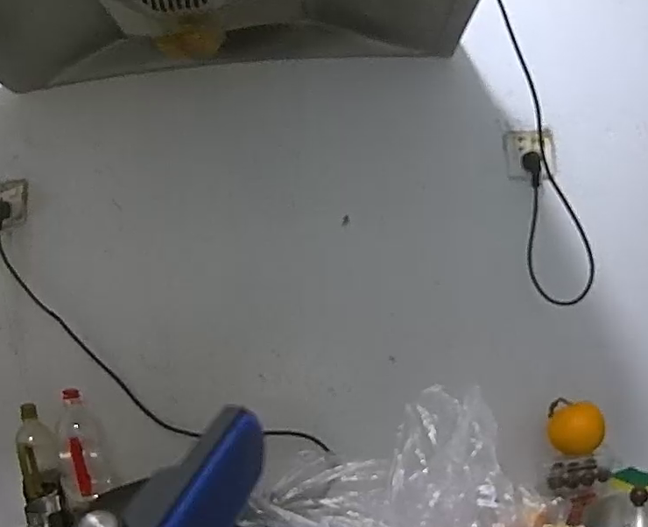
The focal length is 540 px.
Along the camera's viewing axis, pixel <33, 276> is 94 centimeters out.
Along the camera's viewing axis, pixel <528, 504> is 69 centimeters out.
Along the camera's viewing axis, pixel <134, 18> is 77 centimeters out.
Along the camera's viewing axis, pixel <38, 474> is 83 centimeters out.
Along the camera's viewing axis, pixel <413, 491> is 57 centimeters out.
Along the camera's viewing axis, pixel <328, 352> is 90 centimeters out.
